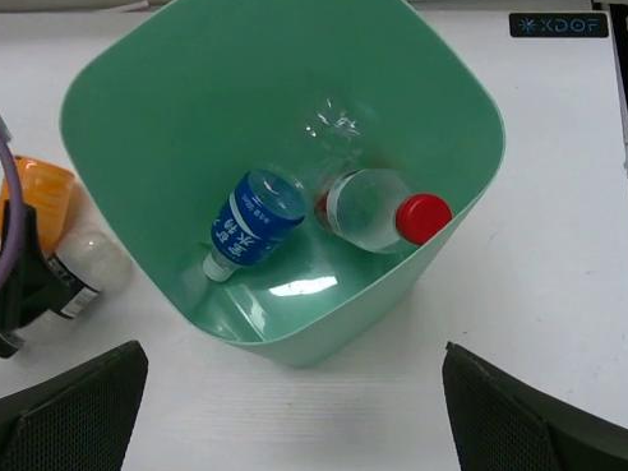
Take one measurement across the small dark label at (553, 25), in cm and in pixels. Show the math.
True size ≈ 11.0 cm
Endpoints: (509, 25), (606, 25)
Size in the image = 606 - 509 = 97 px
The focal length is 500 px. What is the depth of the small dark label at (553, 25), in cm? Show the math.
Distance from the camera = focal length · true size / size in the image = 500 · 11.0 / 97 = 56.7 cm
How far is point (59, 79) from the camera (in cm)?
59.6
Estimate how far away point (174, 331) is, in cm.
51.5
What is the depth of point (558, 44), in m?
0.564
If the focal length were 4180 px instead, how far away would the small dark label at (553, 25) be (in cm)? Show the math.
Distance from the camera = focal length · true size / size in the image = 4180 · 11.0 / 97 = 474.0 cm
